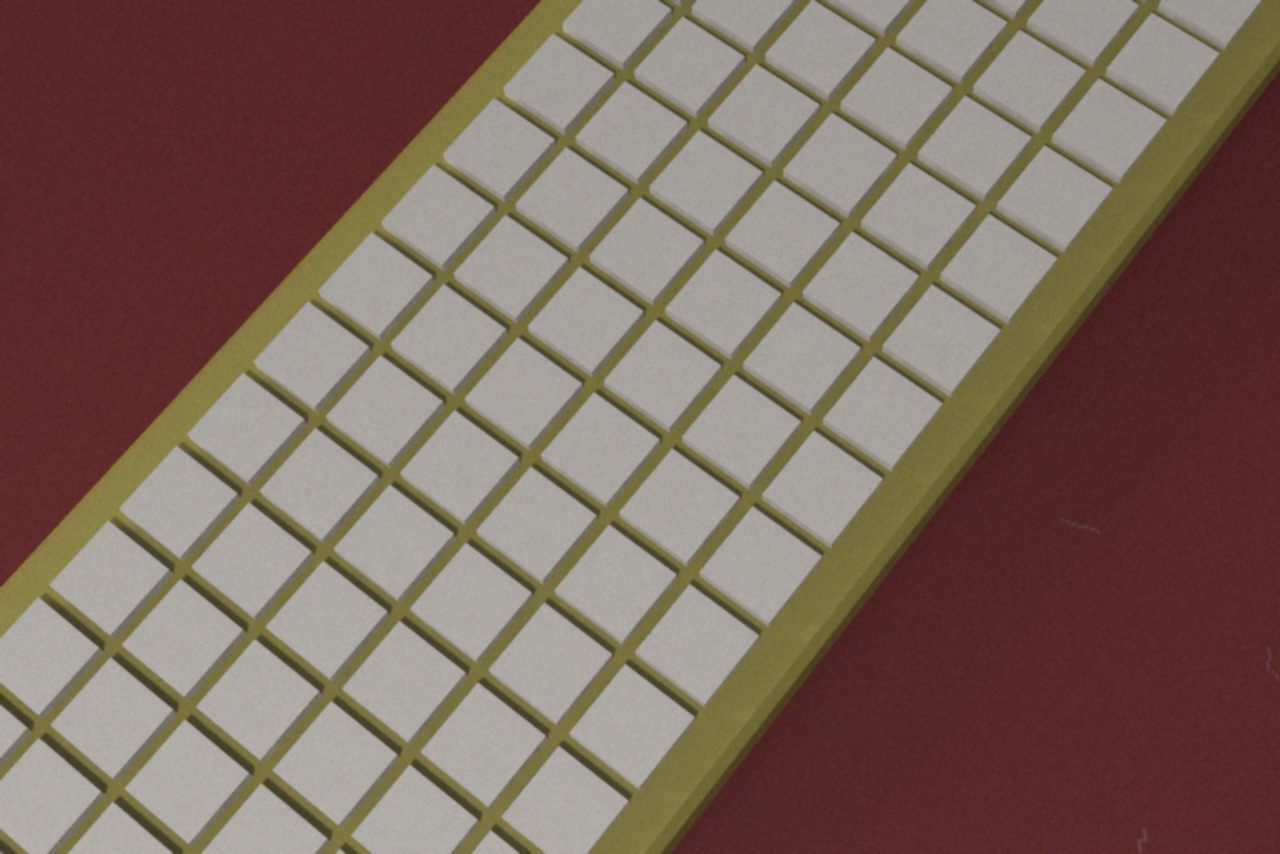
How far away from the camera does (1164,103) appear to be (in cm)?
40.2

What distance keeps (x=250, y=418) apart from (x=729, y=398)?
92 millimetres

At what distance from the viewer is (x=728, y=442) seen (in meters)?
0.381

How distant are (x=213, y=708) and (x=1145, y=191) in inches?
8.05

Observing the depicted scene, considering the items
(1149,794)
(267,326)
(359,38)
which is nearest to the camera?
(1149,794)

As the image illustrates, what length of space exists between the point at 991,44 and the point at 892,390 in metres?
0.080

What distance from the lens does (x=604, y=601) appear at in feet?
1.218

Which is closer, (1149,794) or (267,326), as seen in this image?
(1149,794)

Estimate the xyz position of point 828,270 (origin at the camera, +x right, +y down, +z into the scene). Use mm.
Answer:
(37, -30, 393)

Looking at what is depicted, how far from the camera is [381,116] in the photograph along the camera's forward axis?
16.98 inches

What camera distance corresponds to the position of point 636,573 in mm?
373

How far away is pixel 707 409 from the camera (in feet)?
1.260

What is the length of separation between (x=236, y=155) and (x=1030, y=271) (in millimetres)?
168

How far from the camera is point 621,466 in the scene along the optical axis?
1.249 ft

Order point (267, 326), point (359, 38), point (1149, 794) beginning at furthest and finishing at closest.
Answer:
point (359, 38) → point (267, 326) → point (1149, 794)

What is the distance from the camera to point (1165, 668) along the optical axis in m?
0.378

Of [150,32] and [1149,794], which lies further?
[150,32]

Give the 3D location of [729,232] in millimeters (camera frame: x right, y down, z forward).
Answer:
(18, -38, 401)

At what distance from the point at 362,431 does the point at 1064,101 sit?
15.5cm

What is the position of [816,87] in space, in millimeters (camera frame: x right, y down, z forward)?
(36, -68, 409)

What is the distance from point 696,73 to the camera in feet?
1.349

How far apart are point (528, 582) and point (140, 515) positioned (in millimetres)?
75
